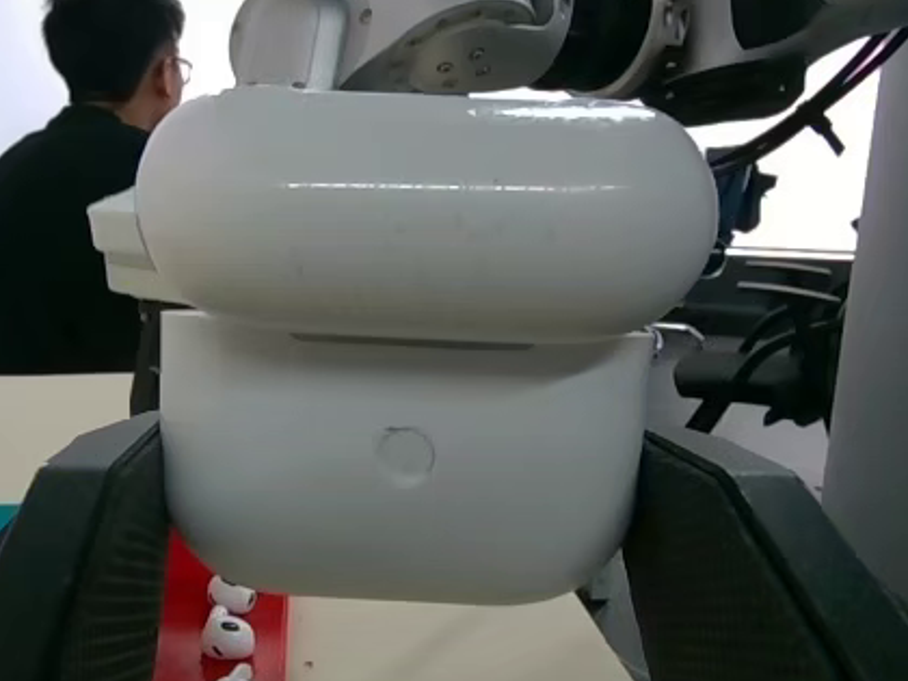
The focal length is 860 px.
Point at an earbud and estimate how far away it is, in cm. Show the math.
Location: (230, 638)
Edges: (204, 627), (254, 648)
Size in the image = sqrt((254 - 204)^2 + (648 - 627)^2) = 54 px
Actual size ≈ 1.6 cm
Depth = focal length * actual size / size in the image = 860 * 1.6 / 54 = 25.5 cm
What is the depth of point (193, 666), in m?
0.250
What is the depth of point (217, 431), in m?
0.086
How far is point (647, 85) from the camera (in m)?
0.326
